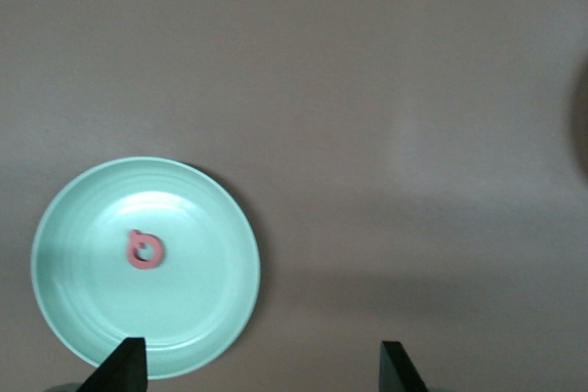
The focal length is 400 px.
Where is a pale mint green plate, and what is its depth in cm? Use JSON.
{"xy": [189, 303], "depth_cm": 37.2}
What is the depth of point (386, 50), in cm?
37.3
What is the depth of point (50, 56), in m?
0.36
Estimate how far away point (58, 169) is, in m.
0.37
